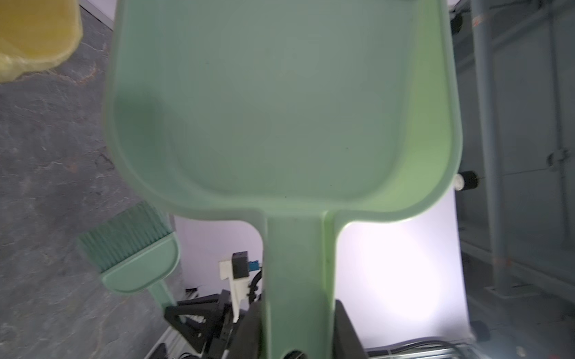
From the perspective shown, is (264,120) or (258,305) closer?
(258,305)

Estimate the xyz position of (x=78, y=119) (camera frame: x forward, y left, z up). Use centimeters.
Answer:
(42.8, 38.1, 10.2)

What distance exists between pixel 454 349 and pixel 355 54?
1038mm

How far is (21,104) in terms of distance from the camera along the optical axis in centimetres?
34.0

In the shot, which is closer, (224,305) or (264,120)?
(264,120)

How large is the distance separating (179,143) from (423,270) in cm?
92.9

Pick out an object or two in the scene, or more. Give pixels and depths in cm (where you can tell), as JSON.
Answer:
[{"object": "brush", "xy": [136, 259], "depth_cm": 35.2}, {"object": "dustpan", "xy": [278, 107], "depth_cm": 11.6}, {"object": "bin", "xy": [12, 29]}]

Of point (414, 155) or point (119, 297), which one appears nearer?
point (414, 155)

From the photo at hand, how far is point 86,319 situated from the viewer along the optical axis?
0.395m

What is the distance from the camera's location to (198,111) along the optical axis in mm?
112

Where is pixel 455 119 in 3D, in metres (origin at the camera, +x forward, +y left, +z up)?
(0.098, -0.072, 0.024)

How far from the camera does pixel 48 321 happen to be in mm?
337

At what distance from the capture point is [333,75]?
12.0 cm

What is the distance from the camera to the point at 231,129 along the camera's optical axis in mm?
113

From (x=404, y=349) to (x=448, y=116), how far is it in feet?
3.180

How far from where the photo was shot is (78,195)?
409mm

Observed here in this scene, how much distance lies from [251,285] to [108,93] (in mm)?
345

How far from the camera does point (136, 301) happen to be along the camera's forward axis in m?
0.517
